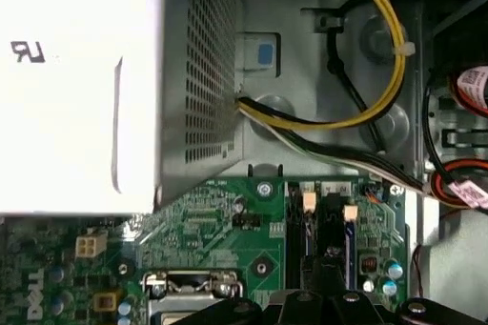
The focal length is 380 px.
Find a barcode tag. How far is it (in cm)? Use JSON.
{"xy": [473, 79], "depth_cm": 15.8}
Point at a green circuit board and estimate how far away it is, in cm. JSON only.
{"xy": [57, 298], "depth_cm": 20.2}
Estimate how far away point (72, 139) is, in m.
0.067
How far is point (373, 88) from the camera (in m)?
0.226
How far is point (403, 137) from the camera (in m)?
0.224
